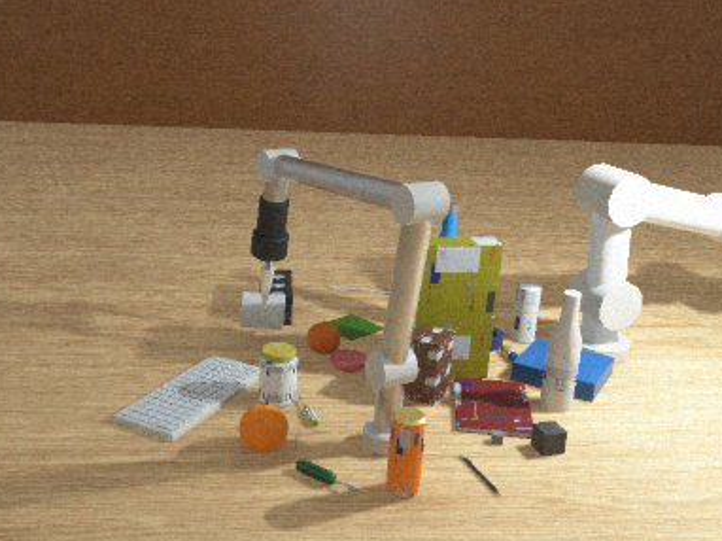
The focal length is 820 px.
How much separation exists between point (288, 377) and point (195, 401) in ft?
0.566

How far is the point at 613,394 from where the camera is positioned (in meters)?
1.651

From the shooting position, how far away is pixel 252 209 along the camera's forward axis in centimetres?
283.8

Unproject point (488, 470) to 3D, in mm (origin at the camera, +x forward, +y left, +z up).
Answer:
(1357, -210, -328)

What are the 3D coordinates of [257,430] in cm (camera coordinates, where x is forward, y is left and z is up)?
(132.6, 16.7, -25.8)

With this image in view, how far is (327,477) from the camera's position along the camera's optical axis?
127.7 centimetres

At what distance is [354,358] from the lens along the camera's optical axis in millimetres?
1710

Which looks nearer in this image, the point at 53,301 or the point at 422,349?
the point at 422,349

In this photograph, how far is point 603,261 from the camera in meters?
1.741

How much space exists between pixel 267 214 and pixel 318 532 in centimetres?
67.5

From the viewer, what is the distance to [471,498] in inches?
50.27

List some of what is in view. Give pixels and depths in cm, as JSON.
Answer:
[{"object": "cube", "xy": [549, 437], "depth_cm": 139.8}, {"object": "mug", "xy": [254, 311], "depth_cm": 171.7}, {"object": "can", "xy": [526, 313], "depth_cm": 183.5}, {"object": "book", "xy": [492, 407], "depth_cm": 154.2}]

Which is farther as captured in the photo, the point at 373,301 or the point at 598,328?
the point at 373,301

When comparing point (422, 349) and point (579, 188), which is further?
point (579, 188)

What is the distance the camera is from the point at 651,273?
2.414m

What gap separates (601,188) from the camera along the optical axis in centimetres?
168.2

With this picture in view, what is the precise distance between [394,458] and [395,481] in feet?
0.123

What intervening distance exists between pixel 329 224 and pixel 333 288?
0.623 metres
